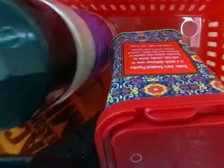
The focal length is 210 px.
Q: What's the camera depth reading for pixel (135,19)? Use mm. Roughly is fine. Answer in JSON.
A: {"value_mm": 159}
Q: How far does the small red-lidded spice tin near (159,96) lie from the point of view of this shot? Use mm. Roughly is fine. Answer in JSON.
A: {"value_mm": 65}
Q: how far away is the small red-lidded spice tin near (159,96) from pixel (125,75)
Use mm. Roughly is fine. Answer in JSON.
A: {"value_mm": 18}
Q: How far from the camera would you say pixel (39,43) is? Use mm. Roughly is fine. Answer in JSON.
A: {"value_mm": 64}
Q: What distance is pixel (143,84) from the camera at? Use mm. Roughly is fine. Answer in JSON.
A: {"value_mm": 72}
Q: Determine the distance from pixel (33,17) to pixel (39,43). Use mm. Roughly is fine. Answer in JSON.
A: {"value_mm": 8}
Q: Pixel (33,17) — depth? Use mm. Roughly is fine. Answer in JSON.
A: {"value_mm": 64}
